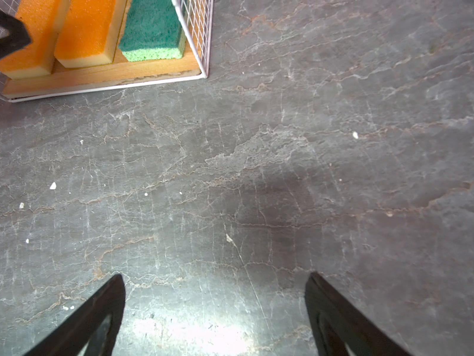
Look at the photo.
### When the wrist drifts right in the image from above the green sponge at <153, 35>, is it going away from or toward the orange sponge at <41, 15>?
away from

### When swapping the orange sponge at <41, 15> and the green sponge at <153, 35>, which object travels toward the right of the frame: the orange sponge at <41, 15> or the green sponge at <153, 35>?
the orange sponge

